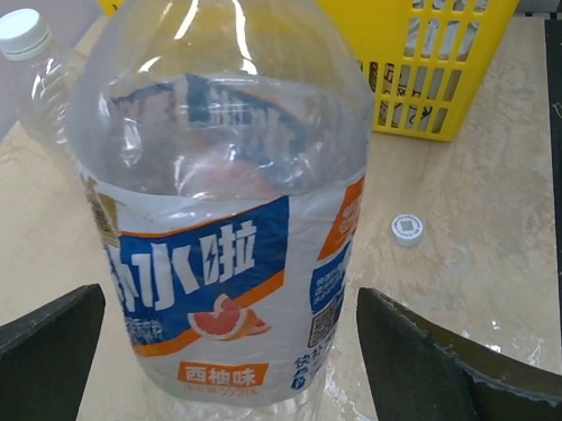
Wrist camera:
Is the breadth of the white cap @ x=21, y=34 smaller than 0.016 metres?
no

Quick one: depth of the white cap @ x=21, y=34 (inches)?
The camera is 13 inches from the white cap @ x=21, y=34.

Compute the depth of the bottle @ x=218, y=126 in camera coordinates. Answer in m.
0.07 metres or so.

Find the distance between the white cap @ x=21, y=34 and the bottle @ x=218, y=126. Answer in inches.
About 13 inches, straight-line.

